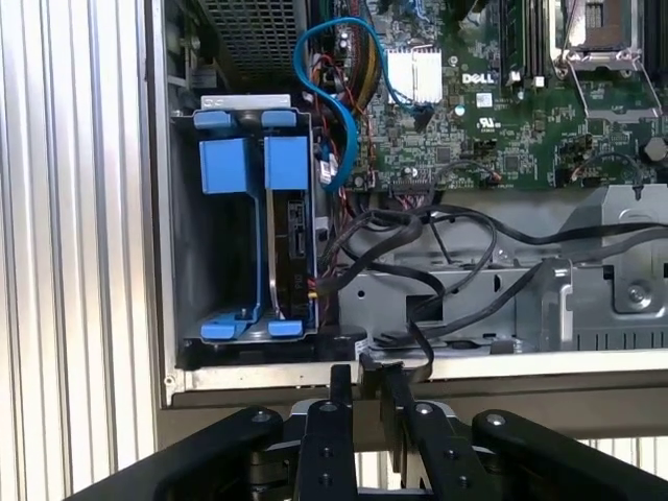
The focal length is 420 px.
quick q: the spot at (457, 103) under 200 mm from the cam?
no
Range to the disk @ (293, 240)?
approx. 21.0 cm
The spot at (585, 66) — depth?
approx. 33.9 cm
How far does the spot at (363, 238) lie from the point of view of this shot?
approx. 35.2 cm
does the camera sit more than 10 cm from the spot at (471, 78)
yes
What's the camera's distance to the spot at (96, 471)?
approx. 35.1 cm
